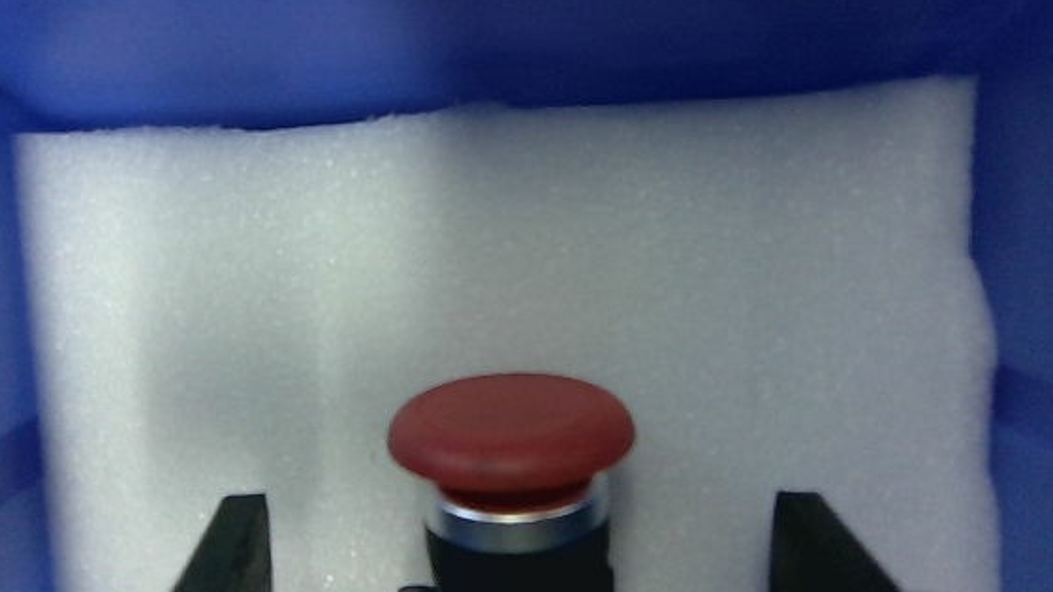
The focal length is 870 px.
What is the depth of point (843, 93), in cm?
15.4
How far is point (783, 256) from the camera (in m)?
0.155
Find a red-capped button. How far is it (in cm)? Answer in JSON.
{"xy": [504, 442], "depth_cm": 12.7}
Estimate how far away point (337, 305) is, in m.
0.158
